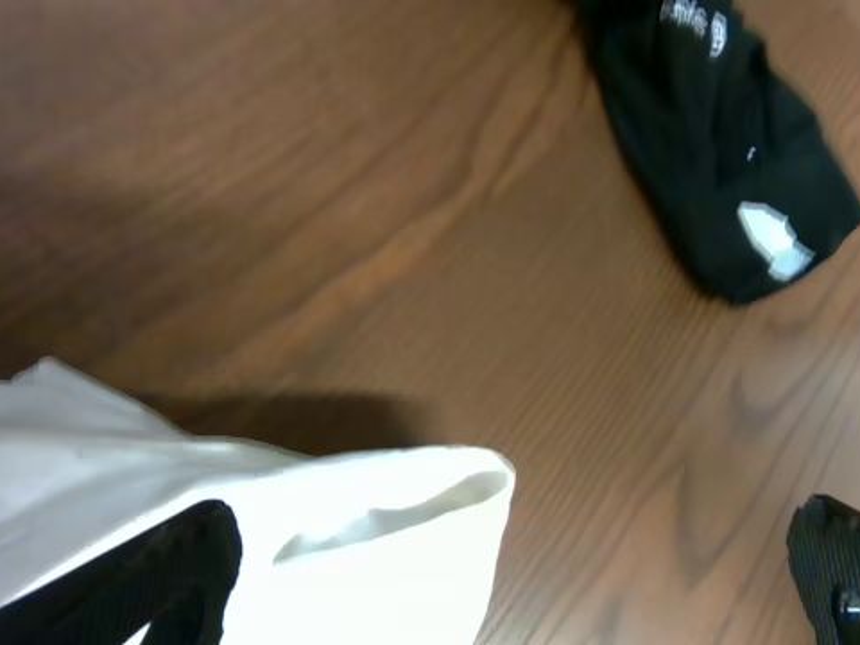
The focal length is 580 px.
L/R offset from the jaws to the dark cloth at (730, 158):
right 14.3 cm
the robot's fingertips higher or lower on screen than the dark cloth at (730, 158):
lower
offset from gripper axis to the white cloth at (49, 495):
left 13.8 cm; down 4.9 cm
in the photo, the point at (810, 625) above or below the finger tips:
below
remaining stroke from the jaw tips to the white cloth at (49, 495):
6.0 cm
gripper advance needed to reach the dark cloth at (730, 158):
32.4 cm
